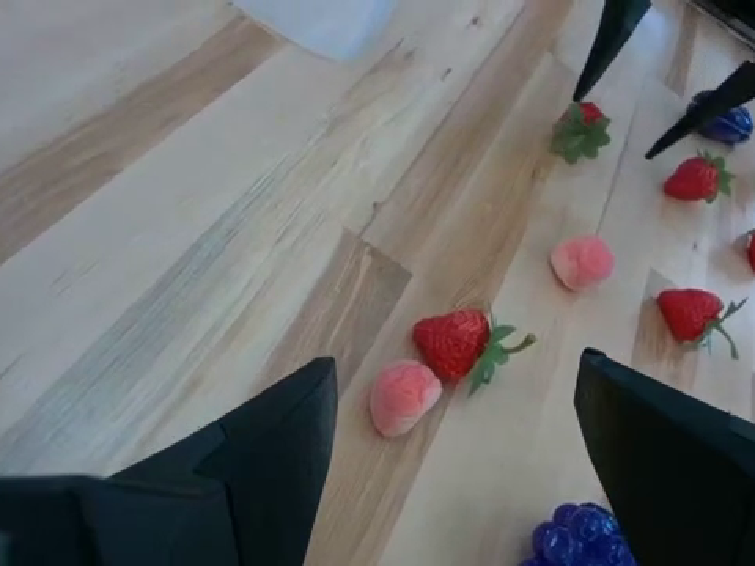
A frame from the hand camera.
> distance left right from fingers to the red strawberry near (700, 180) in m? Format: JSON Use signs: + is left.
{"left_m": -0.202}
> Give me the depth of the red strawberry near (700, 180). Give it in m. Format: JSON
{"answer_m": 0.366}
